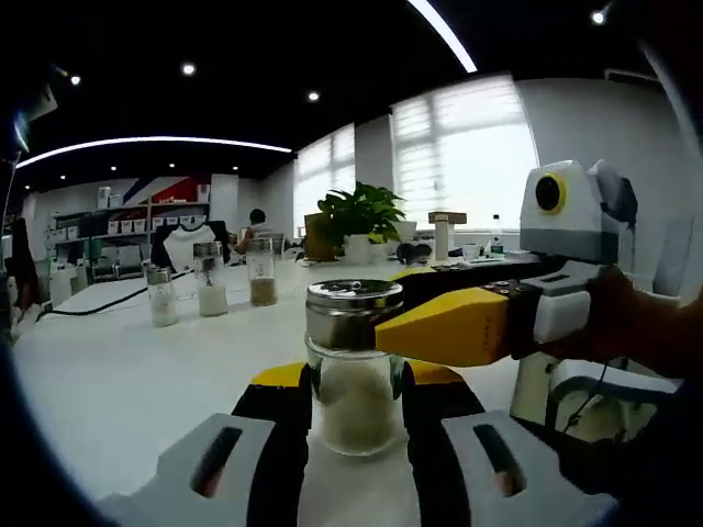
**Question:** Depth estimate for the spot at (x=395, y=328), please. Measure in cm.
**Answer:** 7.2 cm

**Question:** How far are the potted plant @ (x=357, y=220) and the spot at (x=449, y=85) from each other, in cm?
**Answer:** 238.2 cm

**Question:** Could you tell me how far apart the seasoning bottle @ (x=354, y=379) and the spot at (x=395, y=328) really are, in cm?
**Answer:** 3.1 cm

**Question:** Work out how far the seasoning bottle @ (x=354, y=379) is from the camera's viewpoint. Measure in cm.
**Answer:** 8.4 cm

